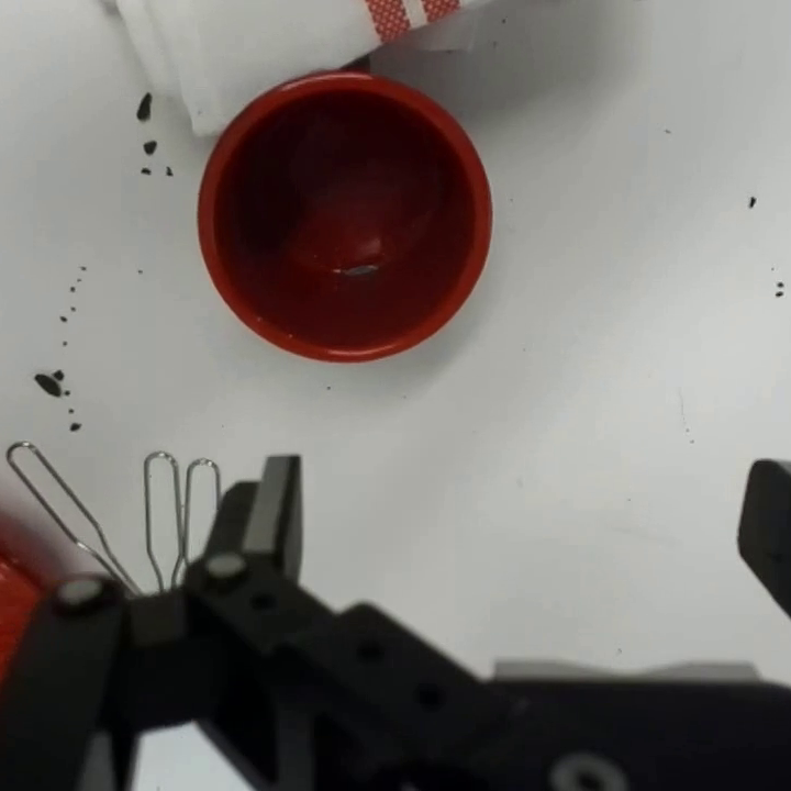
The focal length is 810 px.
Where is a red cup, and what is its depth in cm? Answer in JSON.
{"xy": [345, 216], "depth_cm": 32.6}
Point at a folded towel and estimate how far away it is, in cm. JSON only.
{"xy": [257, 49], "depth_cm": 24.7}
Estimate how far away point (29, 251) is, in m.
0.342
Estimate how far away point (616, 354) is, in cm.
35.4
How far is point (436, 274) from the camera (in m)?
0.277
